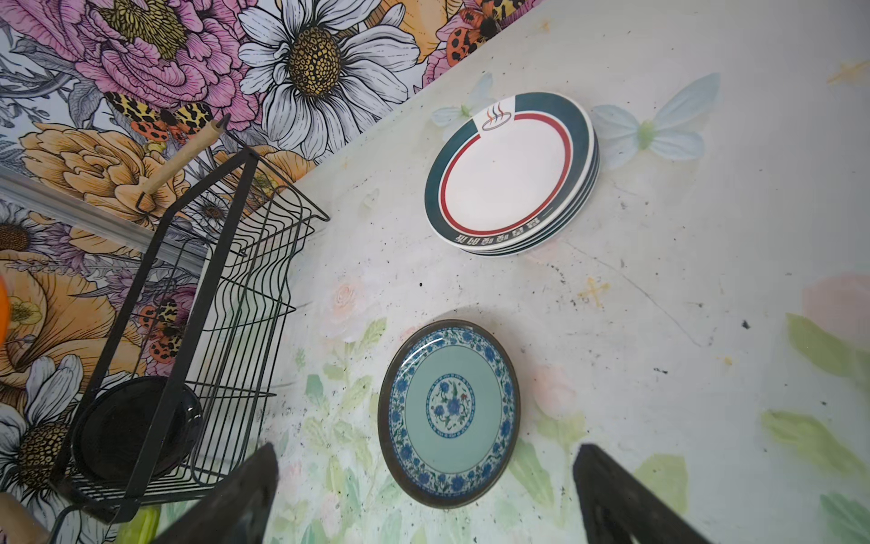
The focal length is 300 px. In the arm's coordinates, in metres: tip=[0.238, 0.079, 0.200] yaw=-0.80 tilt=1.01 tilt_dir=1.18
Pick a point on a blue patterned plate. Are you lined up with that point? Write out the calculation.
Blue patterned plate: at (448, 405)
Spot straight below the gripper: (553, 445)
Error right in the image ~ -0.086 m
Error up in the image ~ 0.032 m
Image right, in the arm's axes = (cos(yaw), sin(yaw)) = (cos(-0.80), sin(-0.80)) = (0.697, -0.717)
Image up, in the arm's axes = (-sin(yaw), cos(yaw)) = (0.717, 0.697)
Move = error right * image right + error up * image up = -0.086 * (0.697, -0.717) + 0.032 * (0.717, 0.697) = (-0.037, 0.084) m
Goal = tip + move = (0.238, 0.079) + (-0.037, 0.084) = (0.201, 0.163) m
Length of the move = sqrt((-0.037)**2 + 0.084**2) = 0.092 m
Lined up (within 0.02 m)? 0.092 >= 0.02, so no
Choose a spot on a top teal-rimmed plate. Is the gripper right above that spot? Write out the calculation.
Top teal-rimmed plate: at (509, 171)
Spot straight below the gripper: (553, 445)
Error right in the image ~ 0.003 m
Error up in the image ~ 0.249 m
Image right, in the arm's axes = (cos(yaw), sin(yaw)) = (cos(-0.80), sin(-0.80)) = (0.697, -0.717)
Image up, in the arm's axes = (-sin(yaw), cos(yaw)) = (0.717, 0.697)
Move = error right * image right + error up * image up = 0.003 * (0.697, -0.717) + 0.249 * (0.717, 0.697) = (0.181, 0.171) m
Goal = tip + move = (0.238, 0.079) + (0.181, 0.171) = (0.419, 0.250) m
Length of the move = sqrt(0.181**2 + 0.171**2) = 0.249 m
Lined up (within 0.02 m)? 0.249 >= 0.02, so no
